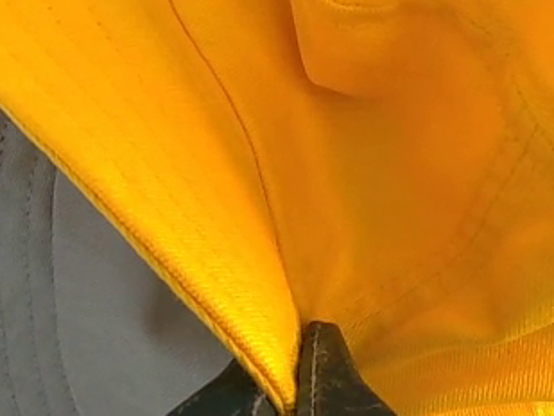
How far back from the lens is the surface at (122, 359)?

0.179 metres.

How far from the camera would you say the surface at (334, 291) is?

0.159 metres.

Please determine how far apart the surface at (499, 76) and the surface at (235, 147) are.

0.059 metres.

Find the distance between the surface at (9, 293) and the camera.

0.180 metres.

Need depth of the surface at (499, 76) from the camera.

0.150 metres.

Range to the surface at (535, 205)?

0.151 metres.

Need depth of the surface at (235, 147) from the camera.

0.143 metres.

